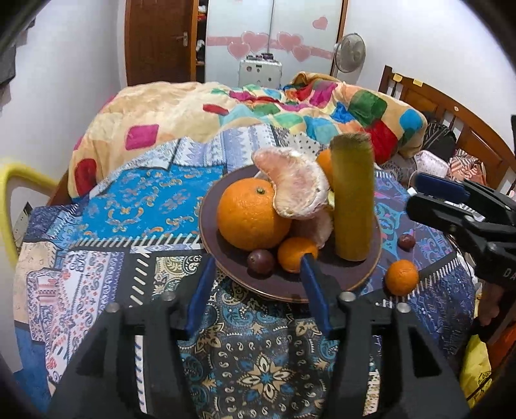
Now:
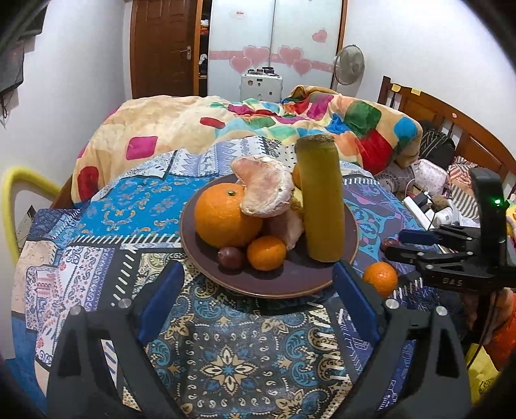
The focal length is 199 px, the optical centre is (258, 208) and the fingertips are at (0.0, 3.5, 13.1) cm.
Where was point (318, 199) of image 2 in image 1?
[352, 197]
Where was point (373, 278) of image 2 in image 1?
[398, 276]
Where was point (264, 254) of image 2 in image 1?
[299, 256]
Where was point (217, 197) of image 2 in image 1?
[245, 196]
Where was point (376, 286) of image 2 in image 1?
[400, 284]
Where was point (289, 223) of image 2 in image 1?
[319, 222]
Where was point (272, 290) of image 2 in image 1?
[306, 292]
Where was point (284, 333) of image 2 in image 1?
[318, 334]
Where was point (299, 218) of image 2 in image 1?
[330, 217]
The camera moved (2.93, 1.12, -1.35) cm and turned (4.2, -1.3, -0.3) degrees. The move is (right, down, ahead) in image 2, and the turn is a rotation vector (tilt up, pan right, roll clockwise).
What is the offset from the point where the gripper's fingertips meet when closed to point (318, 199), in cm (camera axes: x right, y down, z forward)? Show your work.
In image 1: (352, 197)
Lens distortion: too large to triangulate
Depth by eye ≈ 15.5 cm
Right of the camera = (x − centre x) × depth ÷ focal length = (318 − 258) × 15.5 ÷ 199 = 4.7 cm
Down from the camera = (y − centre y) × depth ÷ focal length = (199 − 208) × 15.5 ÷ 199 = -0.7 cm
From the fingertips = (right, down, depth) − fingertips = (4.7, -0.7, 15.5) − (0.0, 3.5, 13.1) = (4.7, -4.2, 2.4) cm
Would the fingertips close on that exact spot? no
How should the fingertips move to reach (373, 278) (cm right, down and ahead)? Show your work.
In image 1: (398, 276)
Lens distortion: too large to triangulate
Depth by eye ≈ 14.7 cm
Right of the camera ≈ 10.2 cm
Down from the camera ≈ 6.3 cm
From the fingertips = (right, down, depth) − fingertips = (10.2, 6.3, 14.7) − (0.0, 3.5, 13.1) = (10.2, 2.8, 1.6) cm
Would the fingertips close on that exact spot? no
